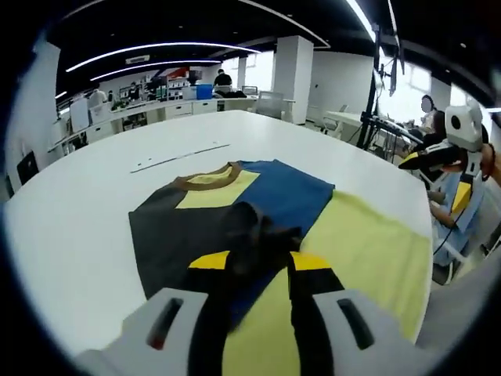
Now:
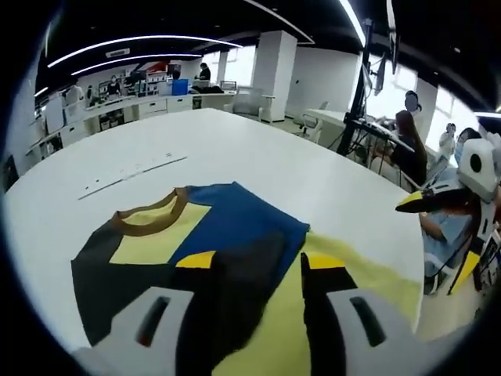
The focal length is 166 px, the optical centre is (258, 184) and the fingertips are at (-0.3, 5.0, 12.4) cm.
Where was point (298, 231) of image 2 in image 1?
[327, 189]
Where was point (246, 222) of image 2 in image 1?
[288, 182]
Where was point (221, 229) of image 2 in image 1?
[270, 187]
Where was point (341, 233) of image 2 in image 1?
[359, 194]
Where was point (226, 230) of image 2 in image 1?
[274, 187]
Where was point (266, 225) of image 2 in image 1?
[303, 185]
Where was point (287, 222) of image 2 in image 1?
[318, 183]
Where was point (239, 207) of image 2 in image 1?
[282, 174]
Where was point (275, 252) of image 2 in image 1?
[309, 203]
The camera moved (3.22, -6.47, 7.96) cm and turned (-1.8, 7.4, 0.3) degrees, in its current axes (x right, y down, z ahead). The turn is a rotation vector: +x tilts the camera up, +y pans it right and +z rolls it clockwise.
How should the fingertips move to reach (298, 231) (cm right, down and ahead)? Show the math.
In image 1: (327, 189)
Lens distortion: small
Without the rotation = (327, 189) rotated by (1.8, -7.4, -0.3) degrees = (303, 183)
Parallax in y = 183 - 231 = -48 px
Pixels from centre = 183 - 184 = -1 px
Depth = (focal length × move down - pixels from centre × move ahead) / parallax = (166 × (-6.47) - (-1) × 7.96) / (-48) = (-1074.02 - (-7.96)) / (-48) = -1066.06 / (-48) = 22.2 cm
Right of the camera ≈ 5.7 cm
Down from the camera ≈ 6.6 cm
Offset = (right, down, depth) - fingertips = (5.7, 6.6, 22.2) - (-0.3, 5.0, 12.4) = (6.0, 1.6, 9.8) cm
Would closing now pinch that exact spot? no
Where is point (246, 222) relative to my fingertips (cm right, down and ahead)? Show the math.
In image 1: (288, 182)
Lens distortion: small
Without the rotation = (288, 182) rotated by (1.8, -7.4, -0.3) degrees = (266, 177)
Parallax in y = 177 - 222 = -45 px
Pixels from centre = 177 - 184 = -7 px
Depth = (focal length × move down - pixels from centre × move ahead) / parallax = (166 × (-6.47) - (-7) × 7.96) / (-45) = (-1074.02 - (-55.72)) / (-45) = -1018.3 / (-45) = 22.6 cm
Right of the camera = (x - centre x) × depth / focal length = (246 - 258) × 22.6 / 166 = -1.6 cm
Down from the camera = (y - centre y) × depth / focal length = (222 - 184) × 22.6 / 166 = 5.2 cm
Offset = (right, down, depth) - fingertips = (-1.6, 5.2, 22.6) - (-0.3, 5.0, 12.4) = (-1.3, 0.2, 10.2) cm
Would closing now pinch that exact spot? no
